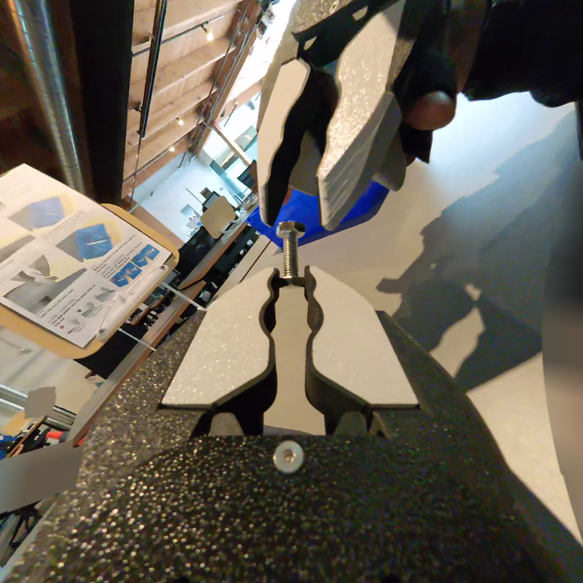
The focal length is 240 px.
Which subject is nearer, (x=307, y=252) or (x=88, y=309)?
(x=307, y=252)

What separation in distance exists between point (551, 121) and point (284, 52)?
0.835 ft

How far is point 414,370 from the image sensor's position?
0.241 feet

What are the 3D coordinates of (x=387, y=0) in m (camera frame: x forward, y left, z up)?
(0.103, -0.040, 0.122)

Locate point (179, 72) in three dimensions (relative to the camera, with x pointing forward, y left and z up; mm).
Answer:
(4880, 2238, 4371)

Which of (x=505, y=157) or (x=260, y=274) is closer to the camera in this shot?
(x=260, y=274)

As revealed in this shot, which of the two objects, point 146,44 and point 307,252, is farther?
point 146,44

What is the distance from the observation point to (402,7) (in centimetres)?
9.7

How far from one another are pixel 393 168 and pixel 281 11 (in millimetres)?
7090

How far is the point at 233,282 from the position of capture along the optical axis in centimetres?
70.4

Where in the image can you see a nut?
(291,281)

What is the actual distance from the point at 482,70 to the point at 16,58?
14.226ft

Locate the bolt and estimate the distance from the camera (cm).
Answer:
(290,249), 12.6 cm

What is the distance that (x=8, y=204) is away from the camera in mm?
561

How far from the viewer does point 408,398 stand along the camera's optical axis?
0.215ft

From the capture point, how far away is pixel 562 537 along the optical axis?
8.4cm

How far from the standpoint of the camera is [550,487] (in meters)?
0.093

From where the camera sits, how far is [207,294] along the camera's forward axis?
2.304m

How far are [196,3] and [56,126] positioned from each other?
10.734 feet
